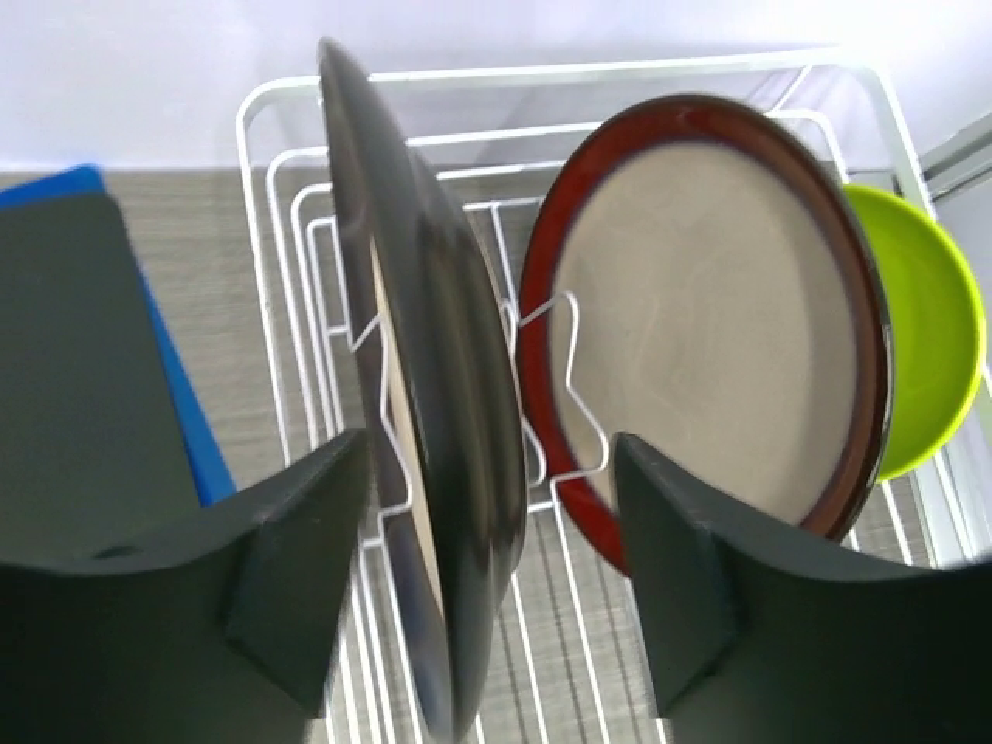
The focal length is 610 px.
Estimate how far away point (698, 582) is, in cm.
7.9
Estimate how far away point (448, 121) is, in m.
0.330
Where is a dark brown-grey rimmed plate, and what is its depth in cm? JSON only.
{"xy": [442, 433], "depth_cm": 11.8}
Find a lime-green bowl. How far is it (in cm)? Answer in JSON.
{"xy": [923, 341], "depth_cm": 26.8}
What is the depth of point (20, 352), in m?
0.300
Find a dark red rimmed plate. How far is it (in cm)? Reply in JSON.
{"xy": [713, 310], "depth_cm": 23.1}
